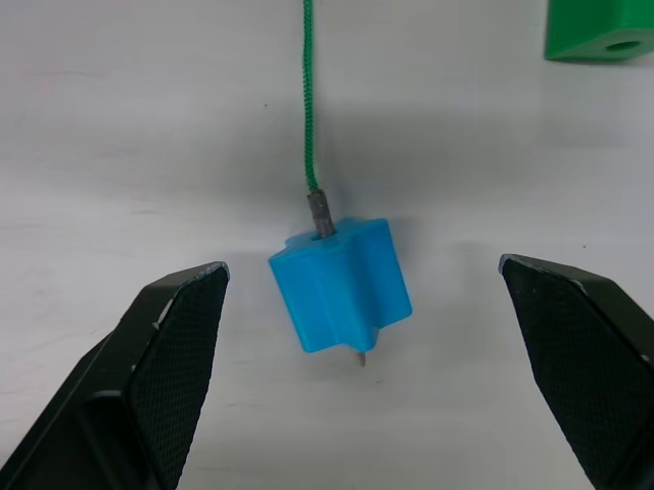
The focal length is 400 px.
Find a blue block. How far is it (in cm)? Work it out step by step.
Location: (341, 283)
Edge pixels: (327, 238), (366, 352)
Size in the image = √((366 - 327)² + (352 - 238)²) = 120 px
Physical size ≈ 3.1 cm
Depth = focal length · physical size / size in the image = 400 · 3.1 / 120 = 10.3 cm
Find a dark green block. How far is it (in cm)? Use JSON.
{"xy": [587, 30], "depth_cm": 10.6}
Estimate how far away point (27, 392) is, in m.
0.119
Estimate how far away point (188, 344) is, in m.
0.075
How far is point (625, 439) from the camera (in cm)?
6.1
